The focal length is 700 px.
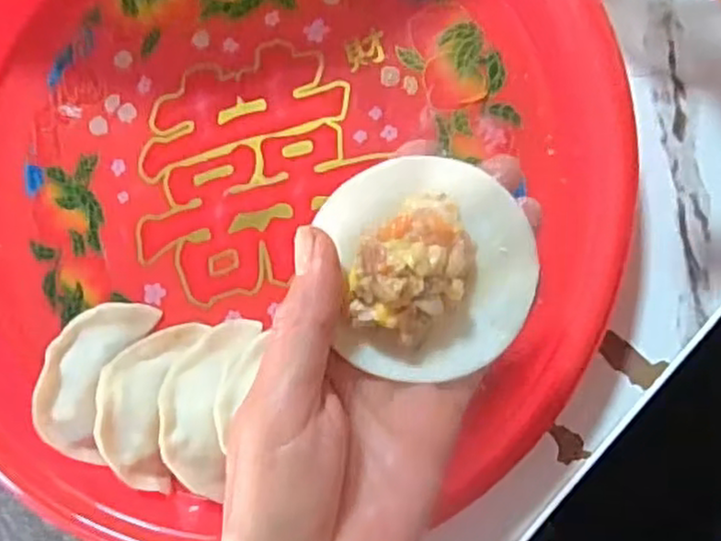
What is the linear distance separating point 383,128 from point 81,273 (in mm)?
156

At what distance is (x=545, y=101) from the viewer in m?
0.31

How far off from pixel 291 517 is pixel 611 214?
6.60 inches

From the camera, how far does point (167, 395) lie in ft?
0.99

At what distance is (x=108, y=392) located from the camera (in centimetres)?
30.1

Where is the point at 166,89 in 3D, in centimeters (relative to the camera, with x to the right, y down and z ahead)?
(-8.8, -8.2, 33.5)

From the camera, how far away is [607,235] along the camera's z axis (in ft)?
0.90

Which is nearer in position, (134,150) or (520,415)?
(520,415)

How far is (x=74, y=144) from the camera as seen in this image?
0.34 m

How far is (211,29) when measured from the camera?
335 millimetres

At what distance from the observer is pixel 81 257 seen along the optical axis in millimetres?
336

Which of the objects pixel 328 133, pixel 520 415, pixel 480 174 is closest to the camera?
pixel 480 174

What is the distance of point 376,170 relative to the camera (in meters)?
0.24

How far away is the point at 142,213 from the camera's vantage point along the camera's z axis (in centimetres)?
33.2

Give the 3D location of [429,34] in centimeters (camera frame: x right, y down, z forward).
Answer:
(3.1, -10.2, 31.8)

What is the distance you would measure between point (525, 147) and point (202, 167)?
0.14 meters

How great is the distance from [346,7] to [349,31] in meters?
0.01

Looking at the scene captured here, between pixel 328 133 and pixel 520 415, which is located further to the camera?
pixel 328 133

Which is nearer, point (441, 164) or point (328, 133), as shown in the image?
point (441, 164)

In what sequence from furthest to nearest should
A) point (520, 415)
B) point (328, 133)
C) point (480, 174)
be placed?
point (328, 133), point (520, 415), point (480, 174)

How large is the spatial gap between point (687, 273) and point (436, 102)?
0.429 ft

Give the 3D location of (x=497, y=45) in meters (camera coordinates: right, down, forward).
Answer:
(0.060, -0.097, 0.315)

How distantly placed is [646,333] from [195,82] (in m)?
0.23
